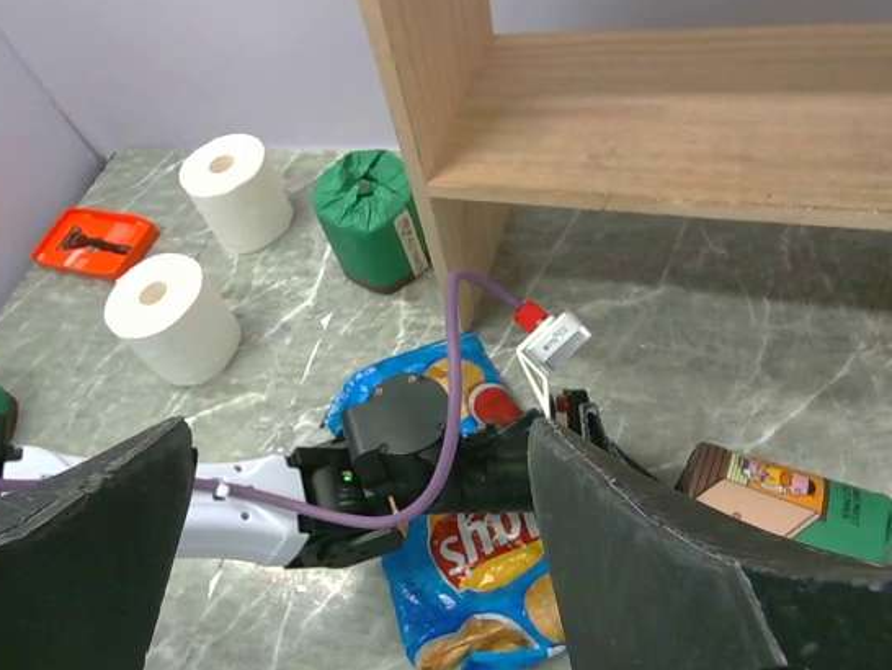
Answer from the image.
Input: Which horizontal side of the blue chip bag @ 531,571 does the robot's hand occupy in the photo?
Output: left
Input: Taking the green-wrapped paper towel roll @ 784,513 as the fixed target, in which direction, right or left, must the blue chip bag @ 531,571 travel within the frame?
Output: right
